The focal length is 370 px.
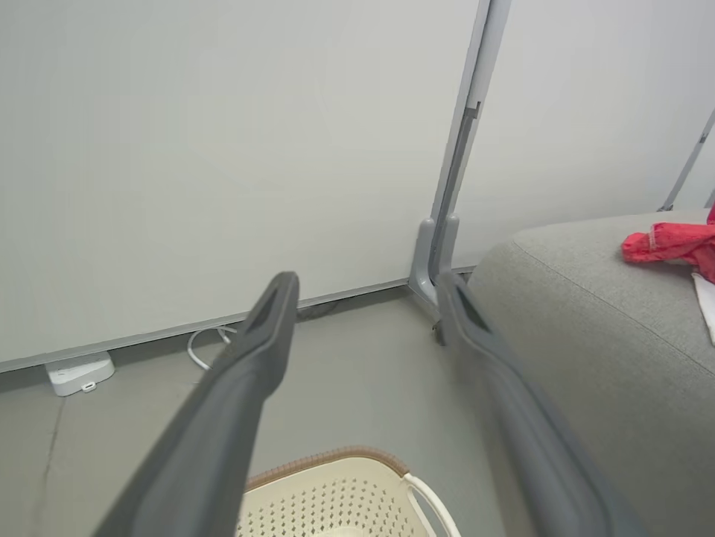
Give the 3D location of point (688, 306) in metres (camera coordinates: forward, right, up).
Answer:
(0.399, 0.392, -0.046)

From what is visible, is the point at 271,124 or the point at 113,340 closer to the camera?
the point at 271,124

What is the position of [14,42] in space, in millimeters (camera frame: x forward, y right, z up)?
(407, -395, 259)

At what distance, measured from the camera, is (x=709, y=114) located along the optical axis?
1162 mm

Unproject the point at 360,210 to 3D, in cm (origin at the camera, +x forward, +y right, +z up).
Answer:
(74.6, 0.8, 12.0)

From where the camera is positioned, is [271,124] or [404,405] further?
[404,405]

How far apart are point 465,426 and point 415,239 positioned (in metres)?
0.416

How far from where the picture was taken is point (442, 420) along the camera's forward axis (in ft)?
2.208

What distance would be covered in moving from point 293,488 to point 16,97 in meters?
0.573

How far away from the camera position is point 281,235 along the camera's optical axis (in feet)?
2.281

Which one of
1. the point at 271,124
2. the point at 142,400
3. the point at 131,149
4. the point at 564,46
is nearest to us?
the point at 131,149

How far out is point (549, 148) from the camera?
0.900 meters

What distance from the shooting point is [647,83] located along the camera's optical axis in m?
0.930

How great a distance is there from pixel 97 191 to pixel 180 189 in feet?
0.352

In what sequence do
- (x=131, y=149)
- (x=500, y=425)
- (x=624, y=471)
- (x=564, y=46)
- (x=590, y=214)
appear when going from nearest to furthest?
(x=500, y=425), (x=624, y=471), (x=131, y=149), (x=564, y=46), (x=590, y=214)

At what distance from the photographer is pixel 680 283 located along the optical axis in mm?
434

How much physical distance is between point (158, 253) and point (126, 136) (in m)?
0.189

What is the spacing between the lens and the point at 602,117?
922mm

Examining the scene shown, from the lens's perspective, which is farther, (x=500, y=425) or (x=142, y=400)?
(x=142, y=400)

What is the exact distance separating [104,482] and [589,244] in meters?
0.793

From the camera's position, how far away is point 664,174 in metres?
1.237

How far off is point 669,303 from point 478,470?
38.9 centimetres

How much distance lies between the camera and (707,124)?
1129 mm
